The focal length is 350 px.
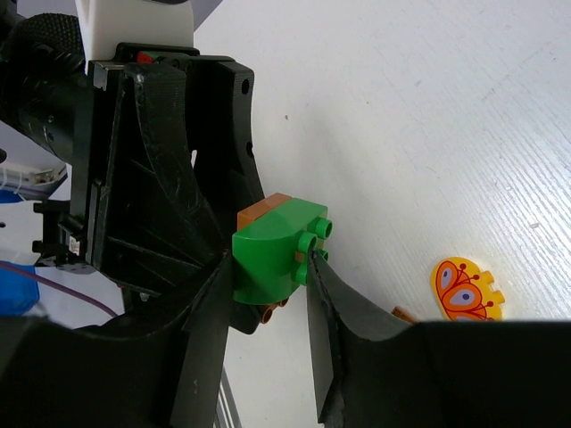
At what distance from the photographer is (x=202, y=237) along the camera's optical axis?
0.484ft

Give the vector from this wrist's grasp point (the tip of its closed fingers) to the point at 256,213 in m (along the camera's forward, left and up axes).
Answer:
(0.005, 0.007, 0.019)

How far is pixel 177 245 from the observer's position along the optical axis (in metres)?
0.157

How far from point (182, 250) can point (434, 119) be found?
0.895ft

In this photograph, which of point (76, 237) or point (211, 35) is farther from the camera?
point (211, 35)

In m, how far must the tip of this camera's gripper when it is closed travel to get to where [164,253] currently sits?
0.049

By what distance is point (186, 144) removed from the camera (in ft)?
0.462

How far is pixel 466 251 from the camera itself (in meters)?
0.295

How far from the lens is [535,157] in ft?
0.911

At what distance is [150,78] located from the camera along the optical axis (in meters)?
0.119

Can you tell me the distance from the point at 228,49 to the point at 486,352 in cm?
54.1

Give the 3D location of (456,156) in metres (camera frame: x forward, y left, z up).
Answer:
(0.310, -0.152, 0.056)

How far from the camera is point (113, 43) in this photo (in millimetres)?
132

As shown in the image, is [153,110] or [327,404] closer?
[327,404]

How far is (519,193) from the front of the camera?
0.280 m

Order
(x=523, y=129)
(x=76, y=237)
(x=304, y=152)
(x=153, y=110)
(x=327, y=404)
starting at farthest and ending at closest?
(x=304, y=152)
(x=523, y=129)
(x=76, y=237)
(x=153, y=110)
(x=327, y=404)

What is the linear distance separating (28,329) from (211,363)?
0.073 meters

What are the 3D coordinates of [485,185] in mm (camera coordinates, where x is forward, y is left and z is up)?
(294, -170, 28)

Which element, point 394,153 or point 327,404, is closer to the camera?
point 327,404

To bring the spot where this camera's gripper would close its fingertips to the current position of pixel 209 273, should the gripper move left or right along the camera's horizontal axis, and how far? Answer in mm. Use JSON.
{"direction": "left", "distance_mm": 18}

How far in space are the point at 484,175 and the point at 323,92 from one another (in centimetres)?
19.5

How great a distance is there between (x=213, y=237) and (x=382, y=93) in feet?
0.922

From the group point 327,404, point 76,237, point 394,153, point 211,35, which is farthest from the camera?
point 211,35

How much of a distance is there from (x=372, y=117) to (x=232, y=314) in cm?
27.3

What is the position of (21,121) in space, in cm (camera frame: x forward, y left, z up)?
(17.1, 13.1, 4.8)

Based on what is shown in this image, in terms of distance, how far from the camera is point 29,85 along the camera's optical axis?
0.162 meters

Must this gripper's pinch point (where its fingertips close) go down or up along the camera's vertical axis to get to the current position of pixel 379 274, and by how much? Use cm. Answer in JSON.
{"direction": "down", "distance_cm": 3.6}
